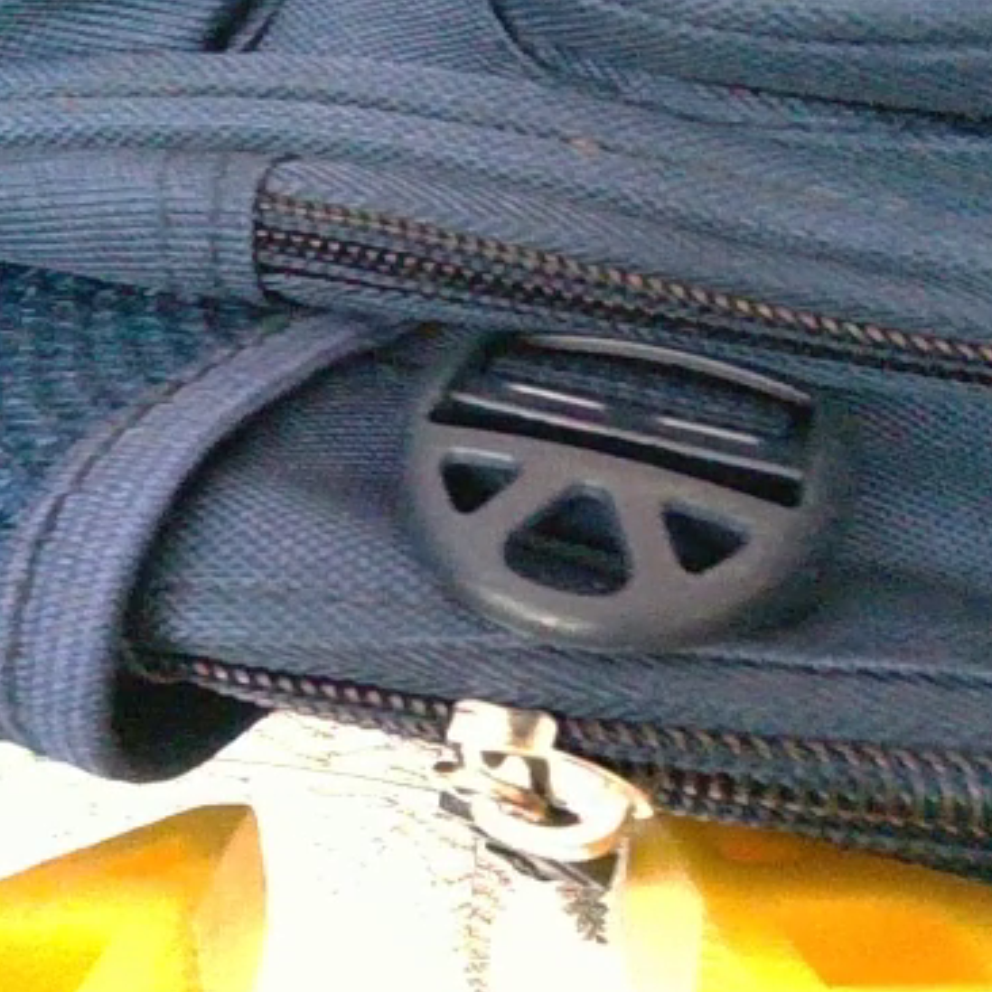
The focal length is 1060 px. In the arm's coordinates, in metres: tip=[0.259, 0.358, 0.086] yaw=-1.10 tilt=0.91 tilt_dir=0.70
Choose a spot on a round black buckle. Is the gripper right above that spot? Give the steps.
Round black buckle: at (613, 486)
Spot straight below the gripper: (577, 882)
Gap right in the picture ≈ 0.020 m
Gap up in the picture ≈ 0.021 m
Picture right, in the arm's axes = (cos(yaw), sin(yaw)) = (cos(-1.10), sin(-1.10)) = (0.454, -0.891)
Picture up, in the arm's axes = (-sin(yaw), cos(yaw)) = (0.891, 0.454)
Move = gap right * picture right + gap up * picture up = 0.020 * (0.454, -0.891) + 0.021 * (0.891, 0.454) = (0.028, -0.008) m
Goal = tip + move = (0.259, 0.358) + (0.028, -0.008) = (0.287, 0.350) m
Distance to move = sqrt(0.028^2 + (-0.008)^2) = 0.029 m
Lined up (within 0.02 m)? 0.029 >= 0.02, so no
